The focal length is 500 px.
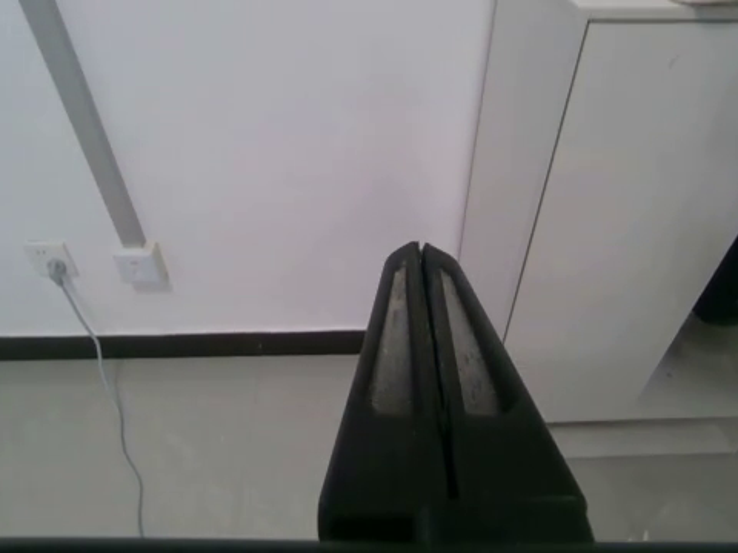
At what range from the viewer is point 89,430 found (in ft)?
2.258

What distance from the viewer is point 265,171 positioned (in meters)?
0.579

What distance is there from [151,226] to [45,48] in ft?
0.697

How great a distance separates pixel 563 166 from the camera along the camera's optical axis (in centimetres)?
36.0

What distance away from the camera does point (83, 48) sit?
490mm

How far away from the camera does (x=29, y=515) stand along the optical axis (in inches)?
24.29

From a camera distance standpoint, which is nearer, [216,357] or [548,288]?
[548,288]

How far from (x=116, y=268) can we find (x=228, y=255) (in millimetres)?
147

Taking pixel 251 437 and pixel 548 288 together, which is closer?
pixel 548 288

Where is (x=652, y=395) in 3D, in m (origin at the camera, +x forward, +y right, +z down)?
(0.622, 0.360, 0.152)

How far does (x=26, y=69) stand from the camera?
497mm

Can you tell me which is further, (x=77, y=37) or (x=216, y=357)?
(x=216, y=357)

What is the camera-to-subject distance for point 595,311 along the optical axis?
473 millimetres

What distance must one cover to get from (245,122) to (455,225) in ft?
0.917

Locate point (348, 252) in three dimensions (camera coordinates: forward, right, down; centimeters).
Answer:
(65.8, -2.8, -3.1)

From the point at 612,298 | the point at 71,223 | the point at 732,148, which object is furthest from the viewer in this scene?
the point at 71,223

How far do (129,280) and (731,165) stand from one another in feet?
2.139

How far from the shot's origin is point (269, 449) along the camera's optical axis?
67.6cm

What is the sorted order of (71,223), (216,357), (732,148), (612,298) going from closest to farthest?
(732,148) → (612,298) → (71,223) → (216,357)

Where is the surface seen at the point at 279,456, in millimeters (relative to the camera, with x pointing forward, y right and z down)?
(669, -121, 243)

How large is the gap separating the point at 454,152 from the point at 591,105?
0.249 metres

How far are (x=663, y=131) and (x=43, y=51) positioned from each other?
54.8 centimetres

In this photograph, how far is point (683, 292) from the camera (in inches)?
18.16
